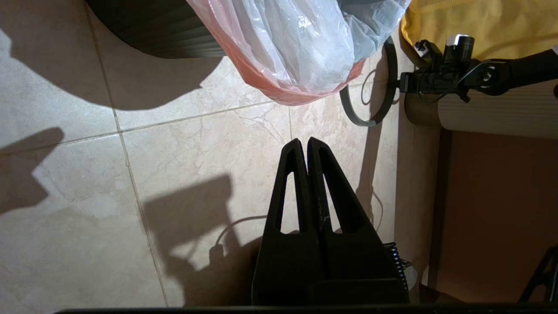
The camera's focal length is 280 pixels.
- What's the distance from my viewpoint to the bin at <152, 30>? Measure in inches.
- About 11.4in.
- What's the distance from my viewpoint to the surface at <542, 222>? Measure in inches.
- About 36.9in.
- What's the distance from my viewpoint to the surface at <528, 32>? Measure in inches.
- About 25.9in.
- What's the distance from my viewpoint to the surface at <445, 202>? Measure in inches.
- About 45.5in.
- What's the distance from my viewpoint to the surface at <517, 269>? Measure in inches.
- About 40.3in.
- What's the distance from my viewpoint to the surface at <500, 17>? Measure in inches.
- About 26.5in.
